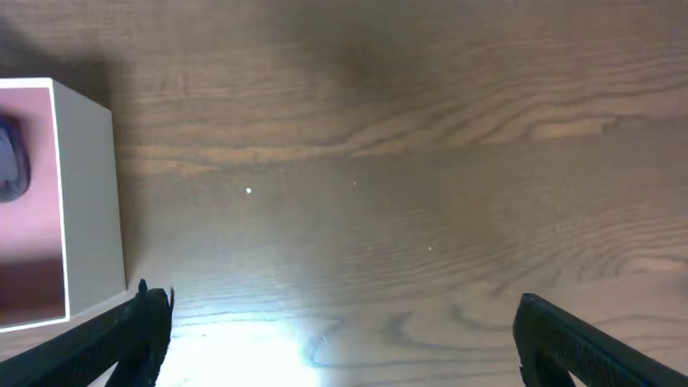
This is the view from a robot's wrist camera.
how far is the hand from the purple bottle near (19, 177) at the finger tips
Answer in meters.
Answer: 0.395 meters from the fingertips.
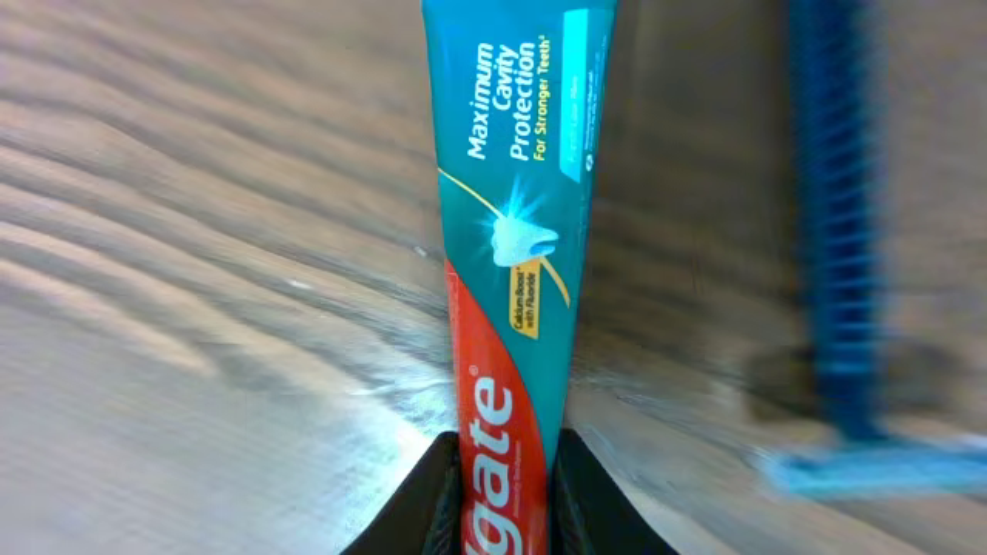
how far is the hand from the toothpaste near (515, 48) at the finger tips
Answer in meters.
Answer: 0.071 meters from the fingertips.
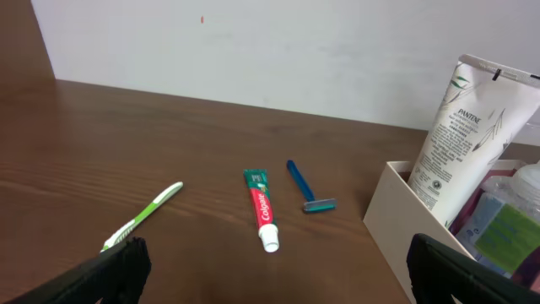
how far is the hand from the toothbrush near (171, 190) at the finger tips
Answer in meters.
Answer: 0.284 meters from the fingertips.
